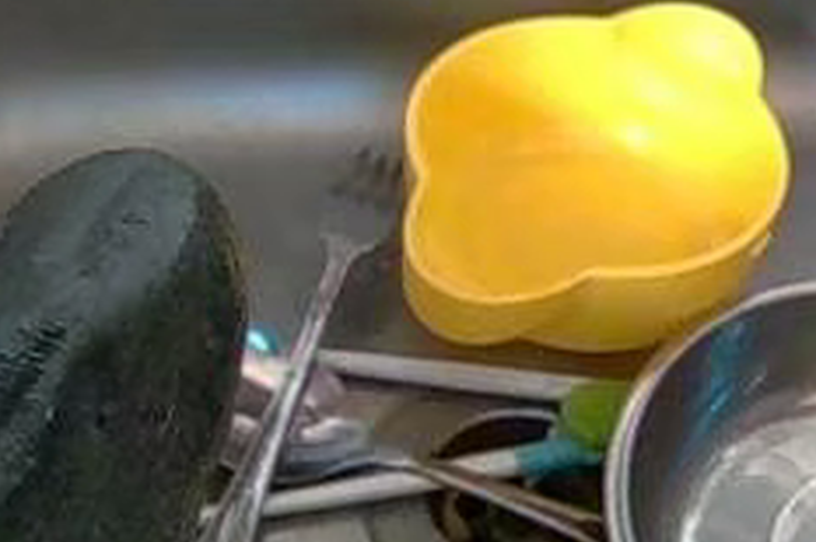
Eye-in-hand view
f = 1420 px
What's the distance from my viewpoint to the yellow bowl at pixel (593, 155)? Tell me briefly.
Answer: The distance between the lens and the yellow bowl at pixel (593, 155) is 16.6 inches.
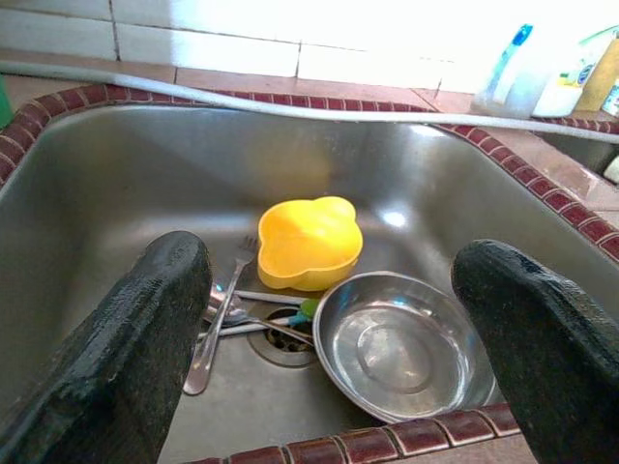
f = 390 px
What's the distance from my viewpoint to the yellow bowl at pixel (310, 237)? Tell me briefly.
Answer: The distance between the lens and the yellow bowl at pixel (310, 237) is 16.5 inches.
